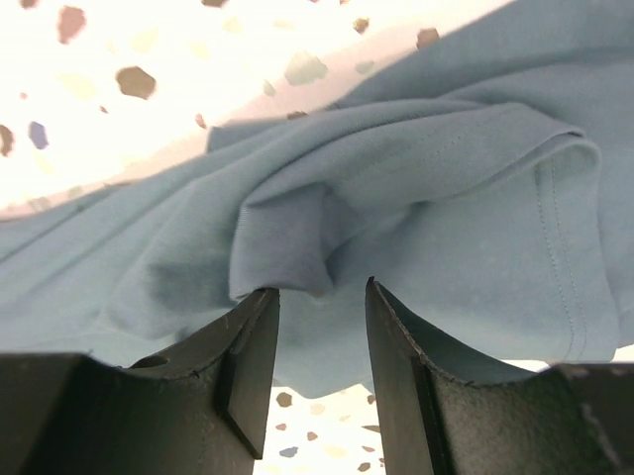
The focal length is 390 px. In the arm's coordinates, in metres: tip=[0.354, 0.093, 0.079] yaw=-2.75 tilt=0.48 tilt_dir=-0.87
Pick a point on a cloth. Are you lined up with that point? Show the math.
Cloth: pixel (466, 180)
Going straight down, the gripper lands at: (329, 264)
Offset right in the picture ≈ 0.054 m
Offset up in the picture ≈ 0.035 m
Picture right, in the arm's axes = (cos(yaw), sin(yaw)) = (cos(-2.75), sin(-2.75)) = (-0.924, -0.382)
Picture up, in the arm's axes = (-sin(yaw), cos(yaw)) = (0.382, -0.924)
Move = offset right * picture right + offset up * picture up = 0.054 * (-0.924, -0.382) + 0.035 * (0.382, -0.924) = (-0.037, -0.053) m
Goal = tip + move = (0.354, 0.093) + (-0.037, -0.053) = (0.317, 0.040) m
Distance to move = sqrt((-0.037)^2 + (-0.053)^2) = 0.065 m
Lined up (within 0.02 m)? 0.065 >= 0.02, so no
